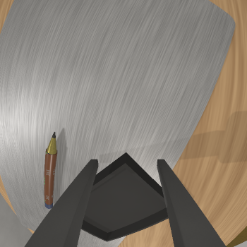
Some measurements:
Q1. Which object, the tray at (123, 201) or the spot at (152, 67), has more distance to the camera?
A1. The tray at (123, 201) is more distant.

Q2. From the camera's point of view, is the spot at (235, 155) more than 100mm away?
A2. yes

Q3. Find the distance between the marker at (50, 172) and the camera.
A3. 133mm, roughly.

Q4. I need the actual distance from the tray at (123, 201) to the marker at (50, 172), not the on-screen one.
A4. 98mm or so.

Q5. Which one's nearer, the spot at (198, 191) or the spot at (138, 19)?
A5. The spot at (138, 19) is nearer.

